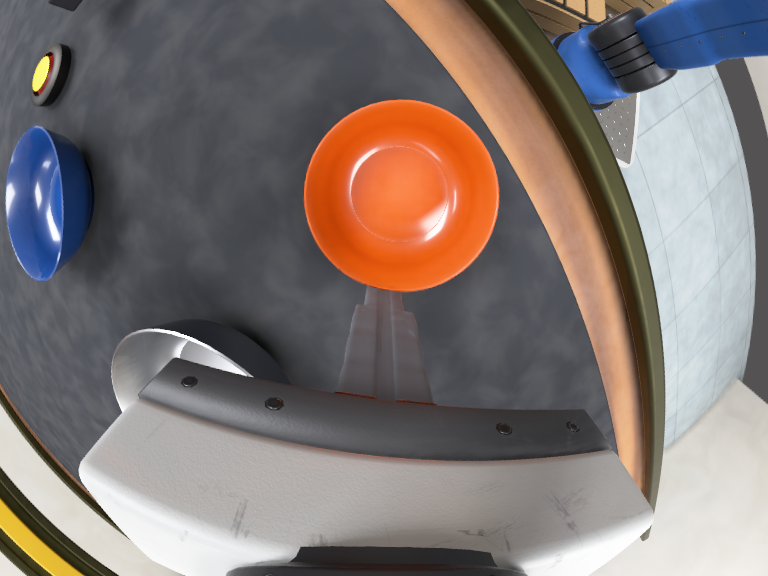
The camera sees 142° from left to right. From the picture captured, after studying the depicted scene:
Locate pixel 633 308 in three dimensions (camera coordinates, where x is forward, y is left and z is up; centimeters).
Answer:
(23.1, -24.2, -2.0)

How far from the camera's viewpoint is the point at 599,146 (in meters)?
0.174

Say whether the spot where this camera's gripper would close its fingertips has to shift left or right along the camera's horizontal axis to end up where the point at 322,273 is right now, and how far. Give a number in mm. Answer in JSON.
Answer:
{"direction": "left", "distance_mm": 46}

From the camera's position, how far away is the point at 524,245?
0.750 feet

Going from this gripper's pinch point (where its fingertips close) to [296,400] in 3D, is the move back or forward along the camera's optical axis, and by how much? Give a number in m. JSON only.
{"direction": "back", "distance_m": 0.138}

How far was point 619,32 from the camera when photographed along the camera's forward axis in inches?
10.69

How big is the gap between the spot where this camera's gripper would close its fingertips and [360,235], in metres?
0.047

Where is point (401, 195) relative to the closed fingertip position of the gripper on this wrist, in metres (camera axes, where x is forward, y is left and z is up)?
(0.002, -0.014, 0.072)

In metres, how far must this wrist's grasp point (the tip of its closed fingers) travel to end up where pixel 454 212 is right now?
0.079

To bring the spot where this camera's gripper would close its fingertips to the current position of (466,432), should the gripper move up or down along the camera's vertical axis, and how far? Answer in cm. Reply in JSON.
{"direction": "down", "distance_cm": 2.9}

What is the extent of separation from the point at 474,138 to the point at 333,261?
0.110m

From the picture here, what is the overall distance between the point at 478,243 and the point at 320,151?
0.356 feet

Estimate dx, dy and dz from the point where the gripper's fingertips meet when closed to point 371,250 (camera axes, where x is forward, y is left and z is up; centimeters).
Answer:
(0.7, 0.7, 3.3)

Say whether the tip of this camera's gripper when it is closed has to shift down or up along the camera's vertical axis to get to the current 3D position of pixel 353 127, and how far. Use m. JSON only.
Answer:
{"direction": "up", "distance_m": 0.102}

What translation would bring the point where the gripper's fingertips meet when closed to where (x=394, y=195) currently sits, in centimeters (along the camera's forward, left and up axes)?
(0.2, -0.9, 7.2)

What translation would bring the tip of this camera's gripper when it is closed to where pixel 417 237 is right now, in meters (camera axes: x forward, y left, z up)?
(0.012, -0.026, 0.043)

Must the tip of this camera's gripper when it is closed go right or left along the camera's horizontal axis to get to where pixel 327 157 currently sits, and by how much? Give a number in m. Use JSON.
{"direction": "left", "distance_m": 0.033}

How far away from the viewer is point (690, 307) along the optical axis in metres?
1.138

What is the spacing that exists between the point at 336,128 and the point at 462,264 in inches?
4.31

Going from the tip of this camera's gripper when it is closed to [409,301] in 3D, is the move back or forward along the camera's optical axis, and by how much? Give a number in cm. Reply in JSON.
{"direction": "forward", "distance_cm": 3.6}
